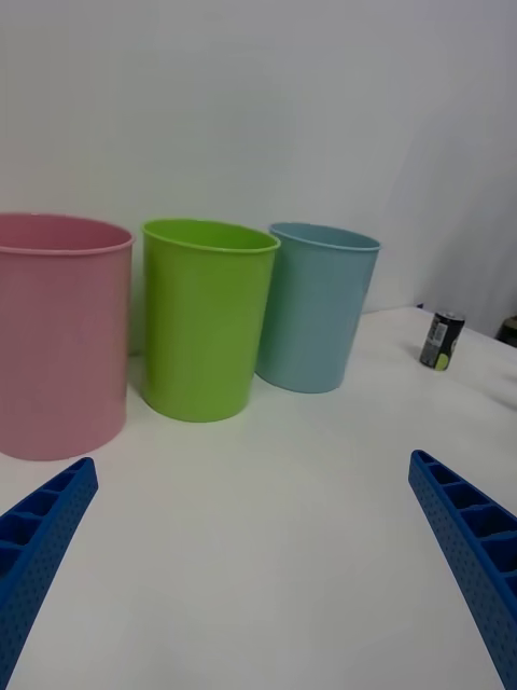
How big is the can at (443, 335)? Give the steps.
Real size ≈ 10.1 cm
Edge pixels: (431, 367), (452, 312)
Size in the image = √((452 − 431)² + (367 − 312)²) = 59 px
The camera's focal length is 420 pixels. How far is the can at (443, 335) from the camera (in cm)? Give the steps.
Distance from the camera = focal length × real size ÷ size in the image = 420 × 10.1 ÷ 59 = 71.9 cm
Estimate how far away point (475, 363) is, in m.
0.801
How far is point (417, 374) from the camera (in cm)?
72.2
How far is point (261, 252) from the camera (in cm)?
43.3
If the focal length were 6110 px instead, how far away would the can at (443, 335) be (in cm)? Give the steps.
Distance from the camera = focal length × real size ÷ size in the image = 6110 × 10.1 ÷ 59 = 1045.9 cm
